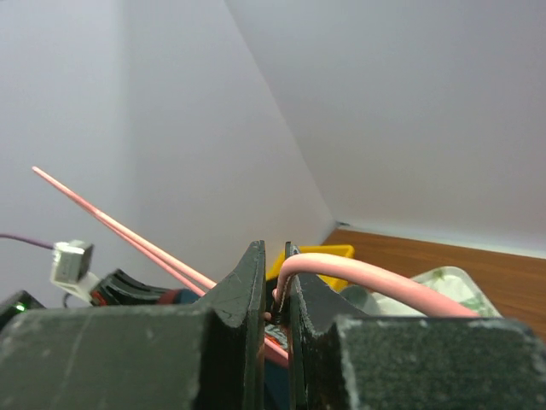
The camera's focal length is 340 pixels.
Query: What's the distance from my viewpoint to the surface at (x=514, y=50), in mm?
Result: Approximately 532 millimeters
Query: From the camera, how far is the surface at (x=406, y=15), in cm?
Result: Approximately 60.6 centimeters
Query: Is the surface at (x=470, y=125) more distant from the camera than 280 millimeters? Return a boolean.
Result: True
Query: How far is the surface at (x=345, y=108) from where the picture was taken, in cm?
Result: Approximately 83.7 centimeters
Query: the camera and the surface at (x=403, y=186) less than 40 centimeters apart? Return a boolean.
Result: False
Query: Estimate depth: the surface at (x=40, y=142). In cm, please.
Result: Approximately 67.8 centimeters
